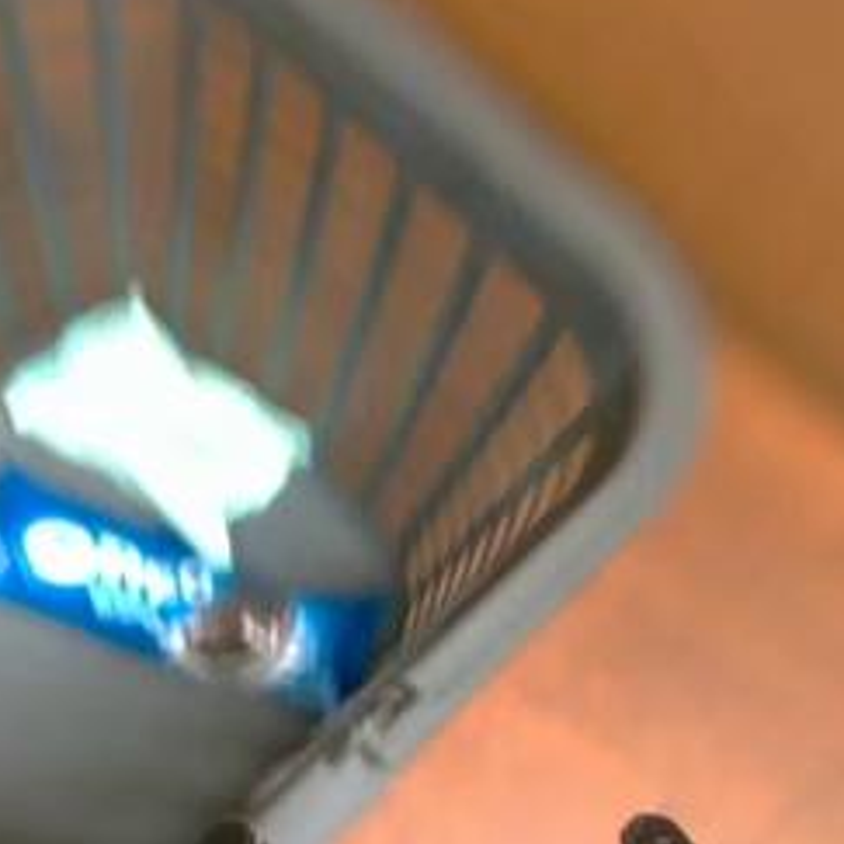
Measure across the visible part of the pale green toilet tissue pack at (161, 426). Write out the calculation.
True size ≈ 12.8 cm
Endpoints: (52, 346), (265, 502)
Size in pixels = sqrt((265 - 52)^2 + (502 - 346)^2) = 264 px
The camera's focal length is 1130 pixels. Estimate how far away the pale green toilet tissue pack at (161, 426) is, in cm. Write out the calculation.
Depth = focal length * true size / size in pixels = 1130 * 12.8 / 264 = 54.8 cm
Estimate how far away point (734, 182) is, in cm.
62.3
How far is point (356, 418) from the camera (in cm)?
50.2
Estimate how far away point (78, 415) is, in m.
0.54
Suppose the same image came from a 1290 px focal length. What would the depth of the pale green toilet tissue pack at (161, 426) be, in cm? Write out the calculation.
Depth = focal length * true size / size in pixels = 1290 * 12.8 / 264 = 62.5 cm
